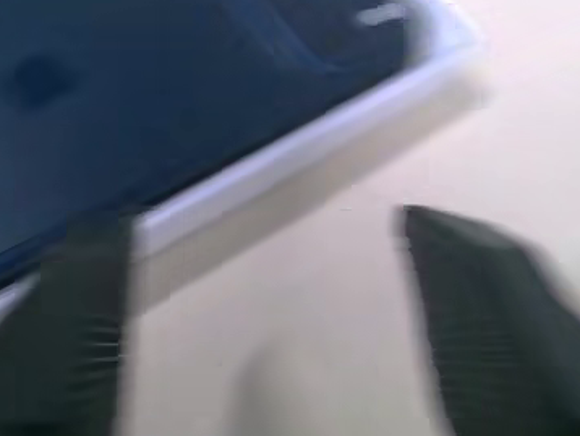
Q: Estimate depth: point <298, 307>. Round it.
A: Approximately 15 cm.
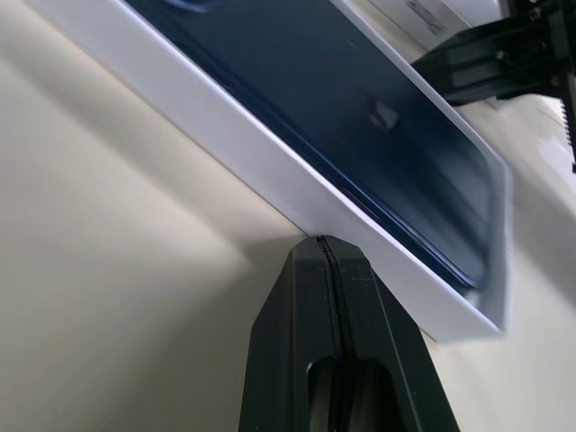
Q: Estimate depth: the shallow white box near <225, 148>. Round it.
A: Approximately 9 cm.
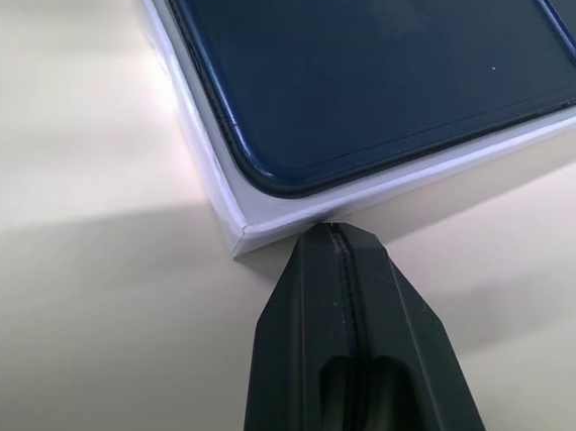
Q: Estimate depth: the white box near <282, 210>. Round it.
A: Approximately 8 cm.
